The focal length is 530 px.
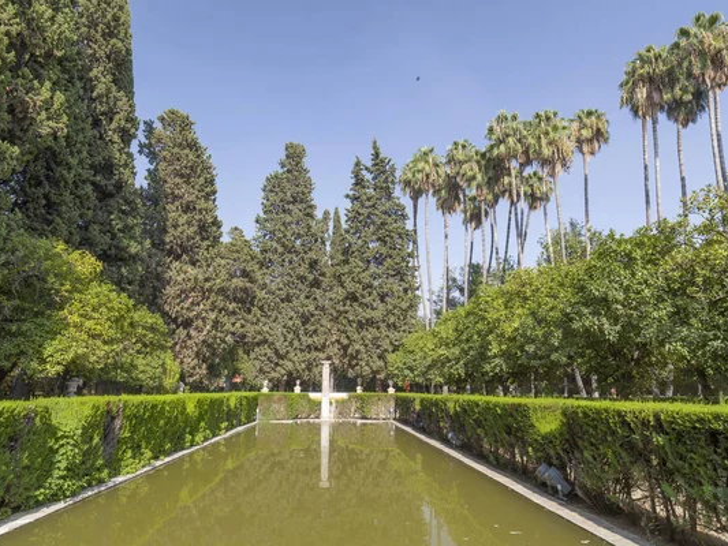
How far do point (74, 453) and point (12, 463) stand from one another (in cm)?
172

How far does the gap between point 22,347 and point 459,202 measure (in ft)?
115

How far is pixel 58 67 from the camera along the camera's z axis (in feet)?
58.3

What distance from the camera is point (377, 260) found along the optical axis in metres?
46.1

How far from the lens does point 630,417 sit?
21.8 ft

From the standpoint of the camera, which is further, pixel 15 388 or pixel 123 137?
pixel 123 137

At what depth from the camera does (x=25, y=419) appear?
7.56 m

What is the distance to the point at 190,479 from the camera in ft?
37.2

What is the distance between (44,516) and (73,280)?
31.9ft

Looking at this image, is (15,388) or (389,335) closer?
(15,388)

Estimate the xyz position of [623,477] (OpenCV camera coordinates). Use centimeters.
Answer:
(347, 273, 715)

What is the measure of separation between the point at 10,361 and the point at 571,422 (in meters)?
14.0

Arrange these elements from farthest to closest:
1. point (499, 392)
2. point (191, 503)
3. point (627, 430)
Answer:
1. point (499, 392)
2. point (191, 503)
3. point (627, 430)

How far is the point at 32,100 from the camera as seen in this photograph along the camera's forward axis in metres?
15.6

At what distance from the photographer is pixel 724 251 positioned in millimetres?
10281

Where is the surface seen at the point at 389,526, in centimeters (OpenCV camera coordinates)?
(36, 357, 750)

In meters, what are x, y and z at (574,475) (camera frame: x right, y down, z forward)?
(3.53, 3.41, 8.97)

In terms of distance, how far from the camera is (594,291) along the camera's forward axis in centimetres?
1217

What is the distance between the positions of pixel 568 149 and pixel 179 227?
82.2ft

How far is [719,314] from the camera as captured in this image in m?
10.6

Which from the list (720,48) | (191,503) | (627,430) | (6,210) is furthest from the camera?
(720,48)

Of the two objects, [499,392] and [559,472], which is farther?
[499,392]

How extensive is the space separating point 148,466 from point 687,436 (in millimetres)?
11847
